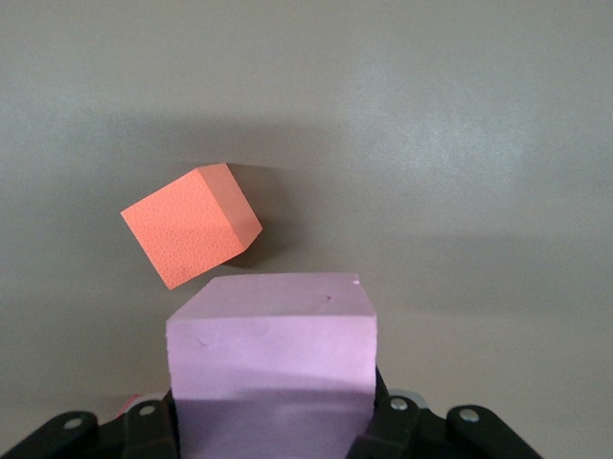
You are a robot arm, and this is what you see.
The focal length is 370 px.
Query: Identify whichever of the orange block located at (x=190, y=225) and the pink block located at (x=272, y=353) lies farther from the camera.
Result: the orange block
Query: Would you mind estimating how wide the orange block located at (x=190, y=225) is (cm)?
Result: 8.0 cm
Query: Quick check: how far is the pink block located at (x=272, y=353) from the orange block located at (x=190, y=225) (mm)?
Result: 140 mm
